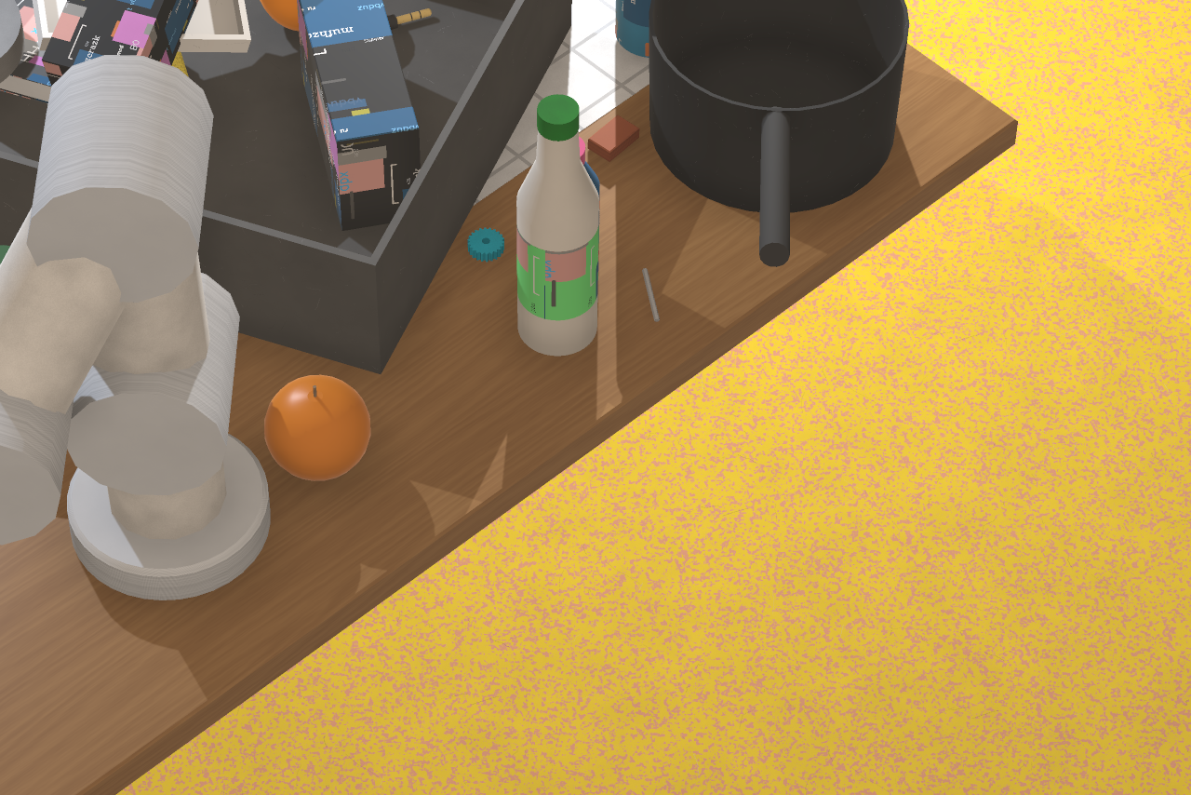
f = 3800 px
Measure how far the box @ <358, 107> and the surface at <914, 28> are from each other. In m, please.
Answer:
1.36 metres
If I'm looking through this camera, how far away is the surface at <735, 0> (m)?
Answer:
3.02 metres
Camera distance of the bottle @ <557, 237> (m)?
Answer:
2.74 metres
Guess how far the pot @ <775, 74> is from the lens. In m, please.
Answer:
3.03 metres
does the surface at <1084, 611> sit closer to the lens than the box @ <358, 107> does
Yes or no?
Answer:
No
The surface at <914, 28> or the surface at <638, 2>: which one is farther away from the camera?
Answer:
The surface at <914, 28>
